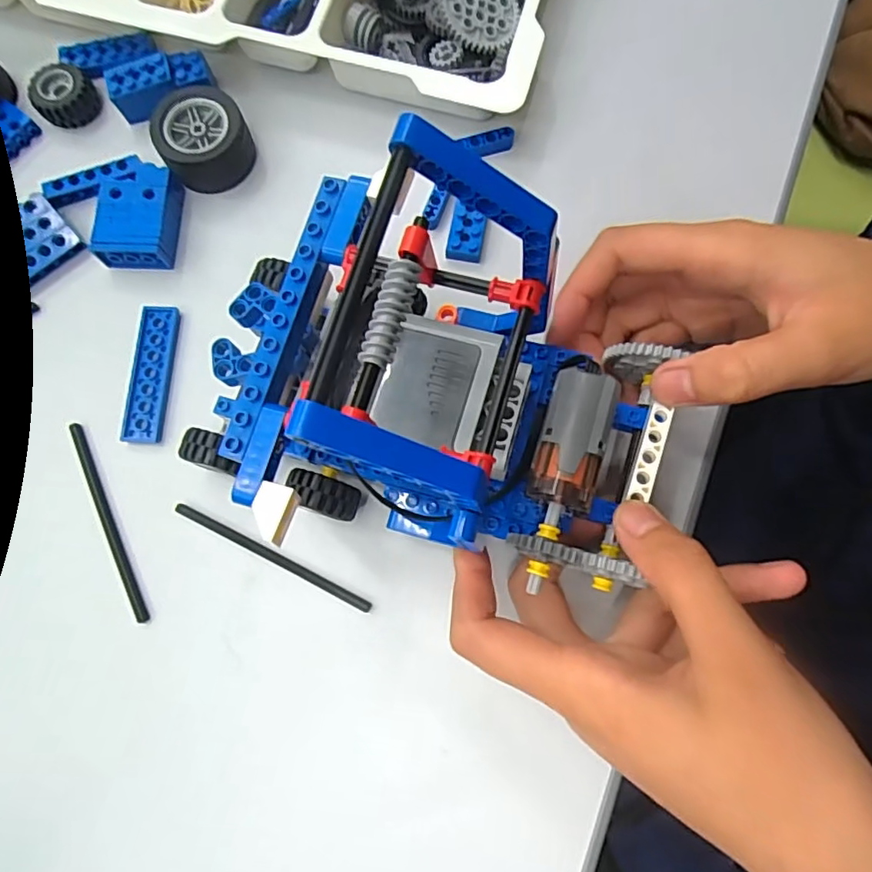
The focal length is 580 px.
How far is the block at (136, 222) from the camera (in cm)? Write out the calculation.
Opposite edges: (140, 163), (140, 270)
Actual size ~ 5.0 cm
Size in pixels = 270 - 163 = 107 px
Distance from the camera = focal length * actual size / size in pixels = 580 * 5.0 / 107 = 27.1 cm
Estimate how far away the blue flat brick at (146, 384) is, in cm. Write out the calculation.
Opposite edges: (162, 306), (139, 444)
Actual size ~ 6.3 cm
Size in pixels = sqrt((162 - 139)**2 + (444 - 306)**2) = 140 px
Distance from the camera = focal length * actual size / size in pixels = 580 * 6.3 / 140 = 26.1 cm
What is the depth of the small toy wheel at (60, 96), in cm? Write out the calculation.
Opposite edges: (27, 96), (101, 96)
Actual size ~ 3.7 cm
Size in pixels = 101 - 27 = 74 px
Distance from the camera = focal length * actual size / size in pixels = 580 * 3.7 / 74 = 29.0 cm
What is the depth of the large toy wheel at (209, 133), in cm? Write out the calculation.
Opposite edges: (202, 86), (202, 194)
Actual size ~ 5.2 cm
Size in pixels = 194 - 86 = 108 px
Distance from the camera = focal length * actual size / size in pixels = 580 * 5.2 / 108 = 27.9 cm
